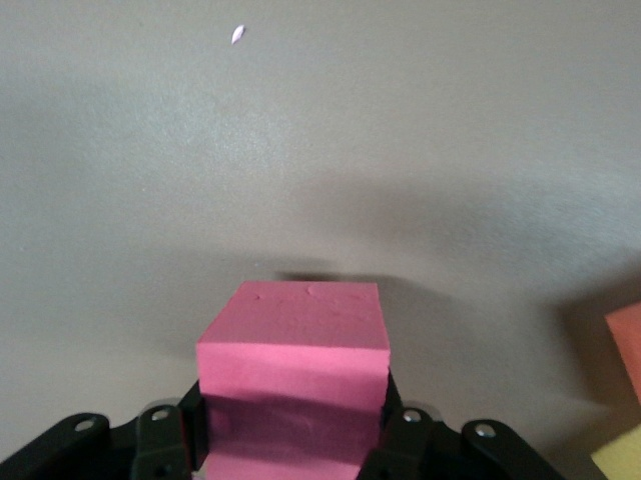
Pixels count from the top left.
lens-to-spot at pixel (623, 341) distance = 0.19 m
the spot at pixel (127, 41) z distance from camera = 0.19 m
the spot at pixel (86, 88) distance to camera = 0.20 m
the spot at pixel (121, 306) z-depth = 0.22 m
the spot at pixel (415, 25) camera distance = 0.18 m
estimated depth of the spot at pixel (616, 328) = 0.19 m
